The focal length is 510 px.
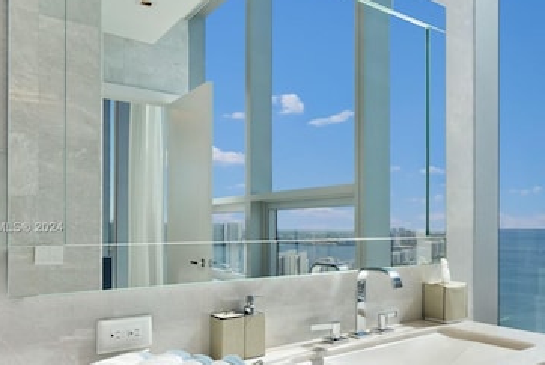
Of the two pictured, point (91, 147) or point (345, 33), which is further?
point (345, 33)

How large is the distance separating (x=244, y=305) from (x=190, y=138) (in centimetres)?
44

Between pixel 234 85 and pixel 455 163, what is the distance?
966 millimetres

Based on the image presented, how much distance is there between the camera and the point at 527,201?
188 cm

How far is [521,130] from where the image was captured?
193 centimetres

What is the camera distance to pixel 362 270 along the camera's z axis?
1.54m

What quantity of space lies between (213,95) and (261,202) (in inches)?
11.8

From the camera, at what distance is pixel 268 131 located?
143 cm

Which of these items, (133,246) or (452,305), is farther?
(452,305)

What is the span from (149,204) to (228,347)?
1.25ft

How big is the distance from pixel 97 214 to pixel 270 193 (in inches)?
18.0

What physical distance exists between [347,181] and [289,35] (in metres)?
0.46

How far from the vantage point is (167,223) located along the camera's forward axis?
123 cm

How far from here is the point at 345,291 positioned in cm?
153

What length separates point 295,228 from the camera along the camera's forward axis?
1.46m

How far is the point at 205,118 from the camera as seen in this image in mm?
1308

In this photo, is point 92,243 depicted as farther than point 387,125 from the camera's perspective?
No

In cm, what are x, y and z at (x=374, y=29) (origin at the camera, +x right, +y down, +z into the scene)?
(34, -51, 170)

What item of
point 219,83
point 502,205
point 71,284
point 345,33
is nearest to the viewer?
point 71,284

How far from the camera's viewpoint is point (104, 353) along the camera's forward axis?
1.11 meters

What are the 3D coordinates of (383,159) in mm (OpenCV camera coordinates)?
(377, -79, 1696)

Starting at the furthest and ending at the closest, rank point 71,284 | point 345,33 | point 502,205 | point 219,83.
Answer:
1. point 502,205
2. point 345,33
3. point 219,83
4. point 71,284

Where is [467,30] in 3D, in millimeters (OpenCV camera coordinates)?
(782, -606, 1992)
